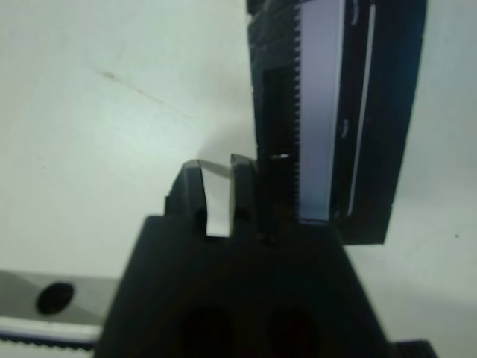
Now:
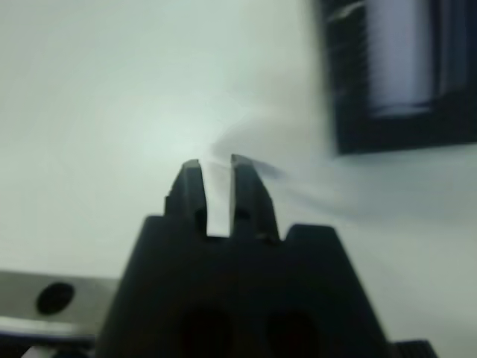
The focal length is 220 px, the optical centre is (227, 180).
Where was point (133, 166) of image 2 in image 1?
[109, 233]
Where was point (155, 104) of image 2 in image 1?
[129, 186]
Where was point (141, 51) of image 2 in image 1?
[113, 144]
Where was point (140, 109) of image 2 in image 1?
[114, 189]
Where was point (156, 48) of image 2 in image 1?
[128, 143]
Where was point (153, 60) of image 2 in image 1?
[126, 152]
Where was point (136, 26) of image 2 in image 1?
[106, 125]
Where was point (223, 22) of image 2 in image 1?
[189, 129]
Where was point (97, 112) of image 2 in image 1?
[69, 190]
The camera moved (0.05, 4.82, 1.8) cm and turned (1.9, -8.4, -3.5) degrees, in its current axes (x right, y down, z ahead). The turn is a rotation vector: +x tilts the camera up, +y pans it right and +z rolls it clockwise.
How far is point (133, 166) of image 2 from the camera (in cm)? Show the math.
Same point in image 1: (109, 233)
Lens distortion: small
With the camera's turn undone = (109, 233) rotated by (-1.9, 8.4, 3.5) degrees = (144, 231)
Shift in y = 231 - 166 = 65 px
Pixels from centre = 231 - 180 = 51 px
Depth = (focal length * move down - pixels from centre * move ahead) / shift = (220 * 4.82 - 51 * 1.8) / 65 = (1060.4 - 91.8) / 65 = 968.6 / 65 = 14.9 cm
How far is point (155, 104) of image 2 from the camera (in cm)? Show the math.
Same point in image 1: (129, 186)
Lens distortion: small
With the camera's turn undone = (129, 186) rotated by (-1.9, 8.4, 3.5) degrees = (165, 188)
Shift in y = 188 - 104 = 84 px
Pixels from centre = 188 - 180 = 8 px
Depth = (focal length * move down - pixels from centre * move ahead) / shift = (220 * 4.82 - 8 * 1.8) / 84 = (1060.4 - 14.4) / 84 = 1046 / 84 = 12.5 cm
